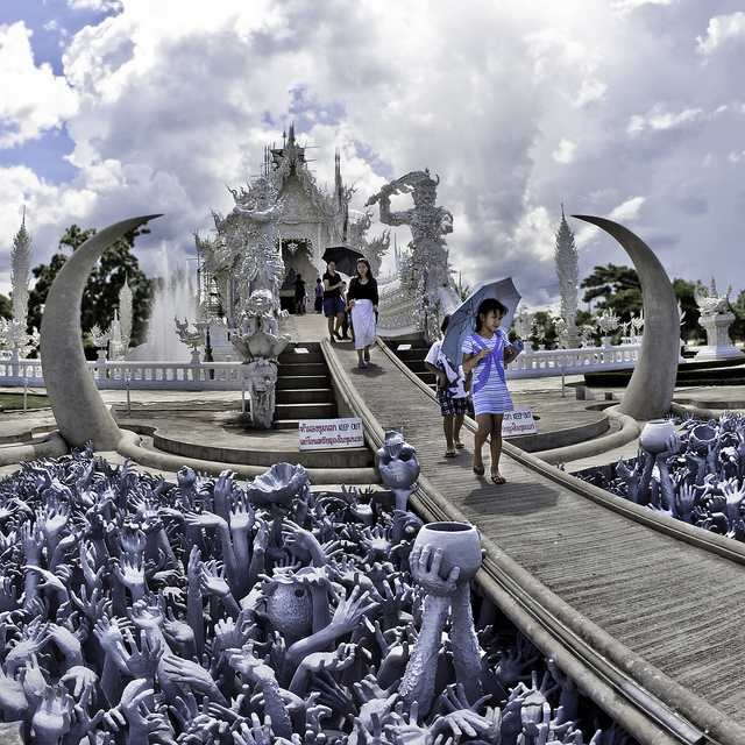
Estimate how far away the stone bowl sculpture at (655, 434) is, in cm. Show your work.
Edge pixels: (639, 435), (676, 435)
True size ≈ 31.7 cm
Size in pixels = 676 - 639 = 37 px
Focal length ≈ 630 px
Distance from the camera = focal length · true size / size in pixels = 630 · 31.7 / 37 = 539.8 cm
